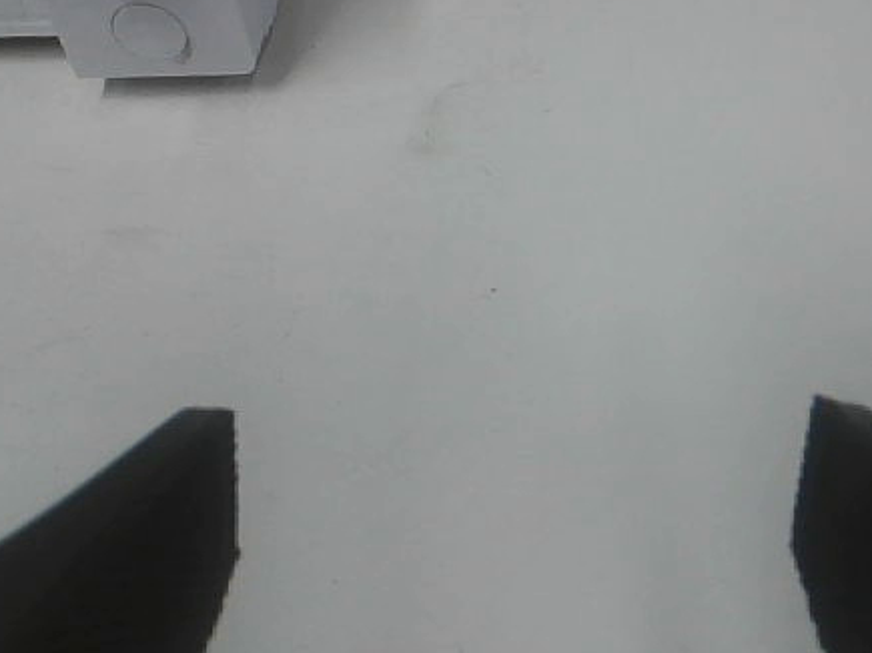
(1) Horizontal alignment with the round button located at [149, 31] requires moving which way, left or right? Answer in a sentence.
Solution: The answer is left.
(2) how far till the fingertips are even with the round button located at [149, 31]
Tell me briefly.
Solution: Estimated 40.0 centimetres.
